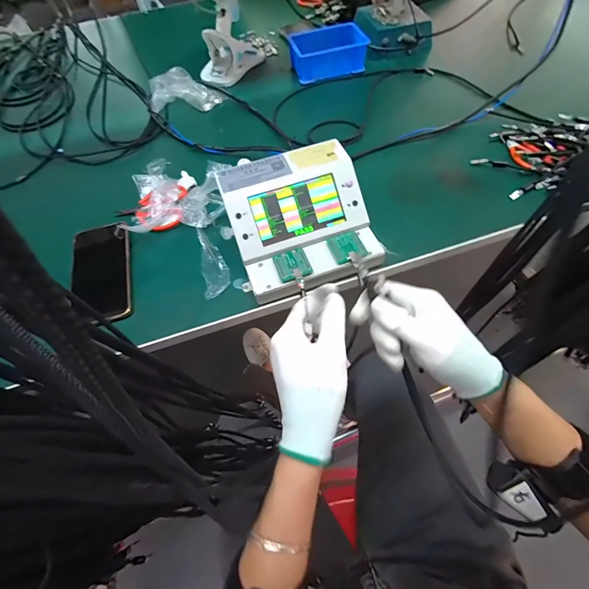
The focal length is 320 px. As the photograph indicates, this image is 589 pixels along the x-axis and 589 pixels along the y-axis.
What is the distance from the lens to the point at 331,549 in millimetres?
420

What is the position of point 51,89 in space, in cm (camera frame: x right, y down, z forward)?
(-50.6, -42.7, 67.2)

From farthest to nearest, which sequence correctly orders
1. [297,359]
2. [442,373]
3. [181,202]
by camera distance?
1. [181,202]
2. [442,373]
3. [297,359]

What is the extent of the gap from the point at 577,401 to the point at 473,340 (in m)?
1.009

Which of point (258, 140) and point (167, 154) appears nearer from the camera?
point (167, 154)

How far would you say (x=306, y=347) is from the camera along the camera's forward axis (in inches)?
10.93

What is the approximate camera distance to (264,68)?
701 mm

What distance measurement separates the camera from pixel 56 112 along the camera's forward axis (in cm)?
62.6

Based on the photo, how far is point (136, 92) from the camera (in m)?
0.665

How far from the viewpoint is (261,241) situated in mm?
397

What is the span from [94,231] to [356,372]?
1.480ft

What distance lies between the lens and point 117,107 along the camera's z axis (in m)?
0.627

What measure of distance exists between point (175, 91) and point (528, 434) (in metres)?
0.738

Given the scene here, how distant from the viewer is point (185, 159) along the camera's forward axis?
0.553 metres

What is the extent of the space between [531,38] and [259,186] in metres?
0.689

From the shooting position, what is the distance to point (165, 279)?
0.426 meters

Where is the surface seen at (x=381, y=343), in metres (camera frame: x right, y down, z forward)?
(0.086, 0.048, 0.317)

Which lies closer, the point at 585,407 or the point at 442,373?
the point at 442,373

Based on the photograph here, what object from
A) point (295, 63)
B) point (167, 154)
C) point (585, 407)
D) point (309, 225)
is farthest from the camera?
point (585, 407)

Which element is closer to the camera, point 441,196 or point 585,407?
point 441,196

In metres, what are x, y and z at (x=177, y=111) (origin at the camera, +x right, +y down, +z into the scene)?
(-0.229, -0.357, 0.629)

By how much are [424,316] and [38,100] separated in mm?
835

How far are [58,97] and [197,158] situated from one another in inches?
14.44
